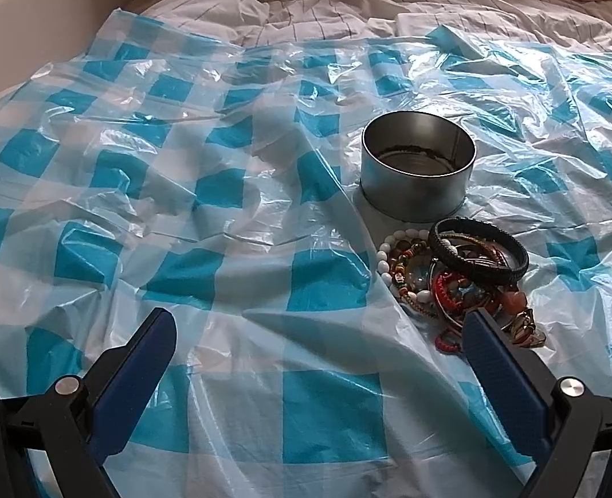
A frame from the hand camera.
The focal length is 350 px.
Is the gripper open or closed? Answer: The gripper is open.
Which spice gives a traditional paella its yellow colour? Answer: Saffron
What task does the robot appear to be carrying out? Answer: It appears to be handling a pile of bracelets beside an open metal container, perhaps to place them inside it.
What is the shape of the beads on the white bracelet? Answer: Round
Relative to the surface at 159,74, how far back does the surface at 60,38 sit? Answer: By about 11.7cm.
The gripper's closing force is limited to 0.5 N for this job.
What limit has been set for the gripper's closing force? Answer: 0.5 N
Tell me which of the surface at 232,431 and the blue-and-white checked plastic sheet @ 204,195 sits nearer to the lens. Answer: Looks like the surface at 232,431.
